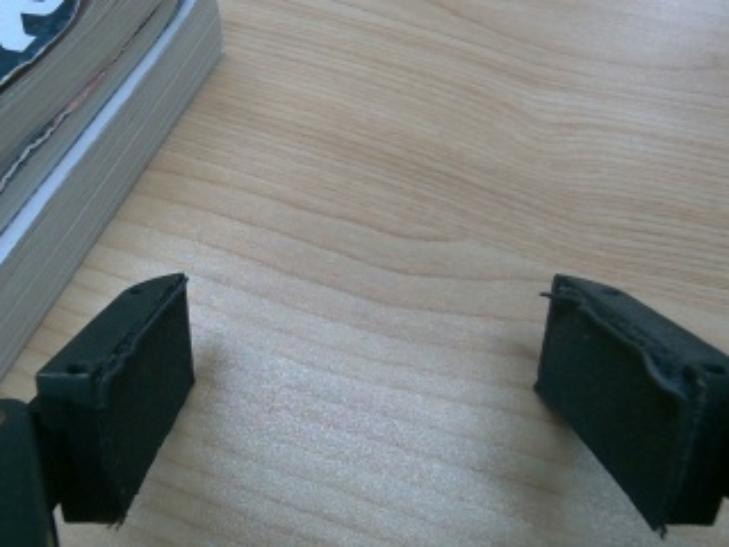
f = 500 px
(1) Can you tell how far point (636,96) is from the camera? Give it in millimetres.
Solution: 151 millimetres
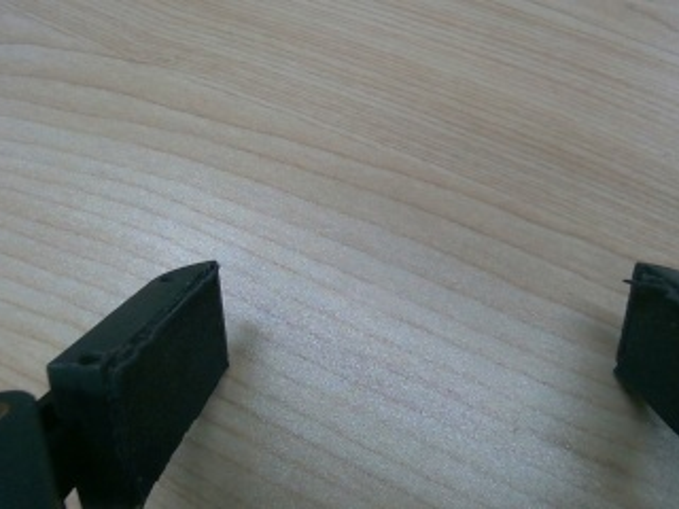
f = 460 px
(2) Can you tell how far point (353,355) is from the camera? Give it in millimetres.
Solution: 100 millimetres
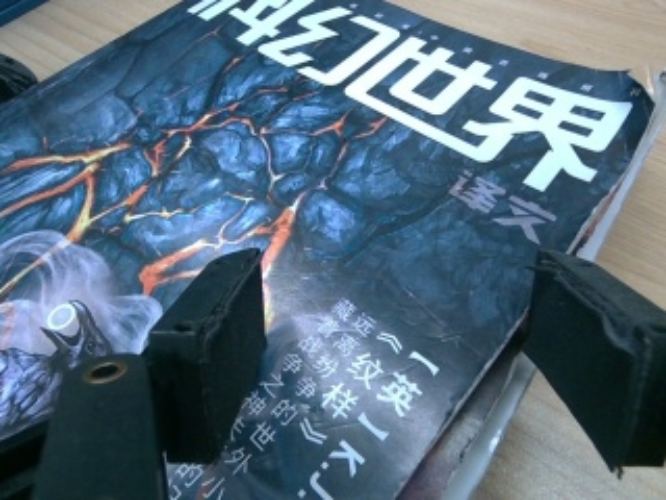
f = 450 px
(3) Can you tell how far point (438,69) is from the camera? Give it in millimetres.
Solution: 155 millimetres
